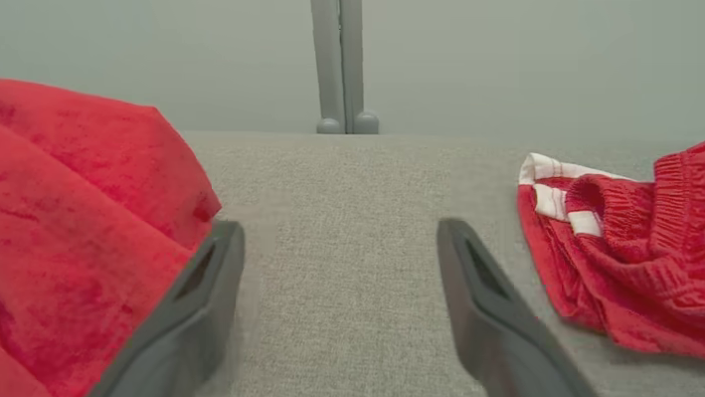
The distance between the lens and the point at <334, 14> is 66.6 cm.
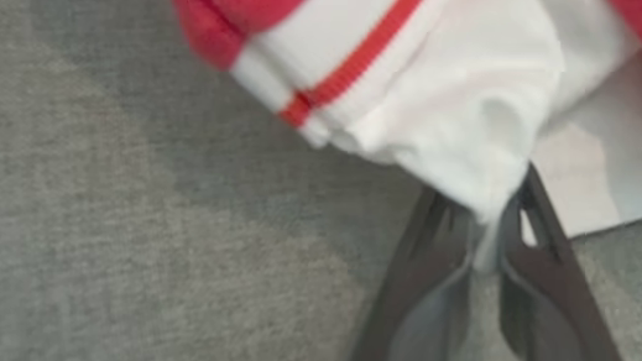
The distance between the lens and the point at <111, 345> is 9.7 cm.
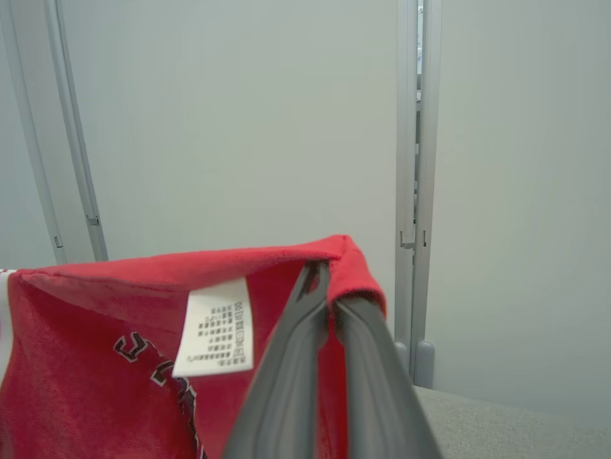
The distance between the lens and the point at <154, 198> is 88.6 cm.
